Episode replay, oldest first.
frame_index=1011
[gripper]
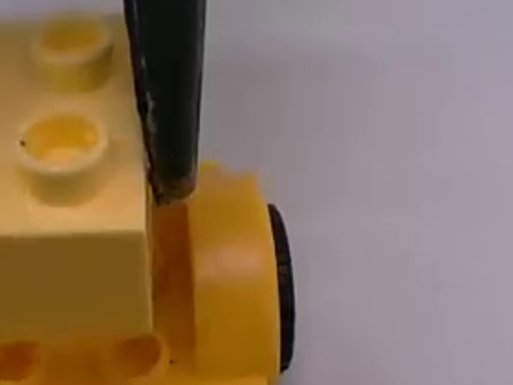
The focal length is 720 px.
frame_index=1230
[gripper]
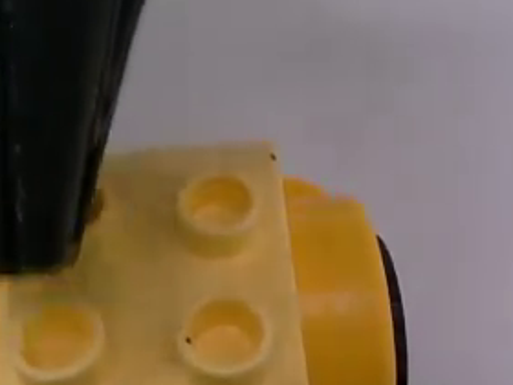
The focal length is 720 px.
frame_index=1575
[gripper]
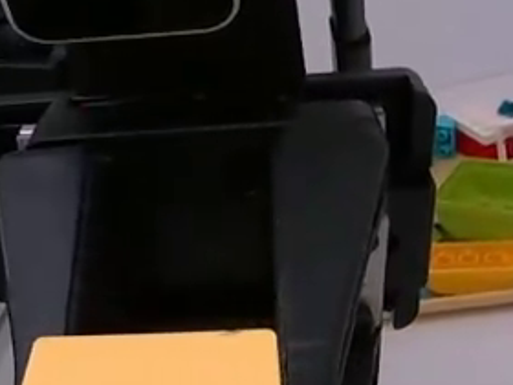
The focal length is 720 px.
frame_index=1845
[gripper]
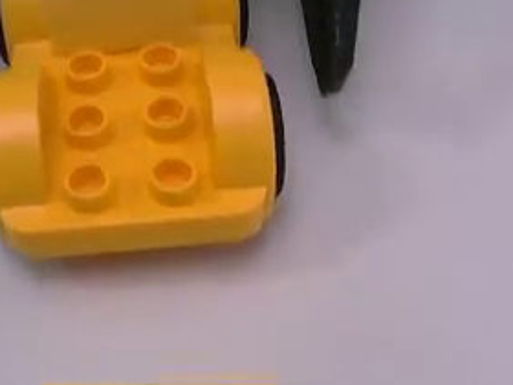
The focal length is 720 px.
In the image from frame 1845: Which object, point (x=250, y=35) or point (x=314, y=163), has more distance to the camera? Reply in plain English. Farther: point (x=250, y=35)
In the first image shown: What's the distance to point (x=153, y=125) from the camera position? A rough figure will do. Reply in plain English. Estimated at 7 cm.
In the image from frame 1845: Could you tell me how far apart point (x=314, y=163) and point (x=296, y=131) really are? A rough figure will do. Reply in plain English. Just about 1 cm.
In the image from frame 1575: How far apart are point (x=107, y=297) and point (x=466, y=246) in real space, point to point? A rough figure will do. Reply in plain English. 42 cm
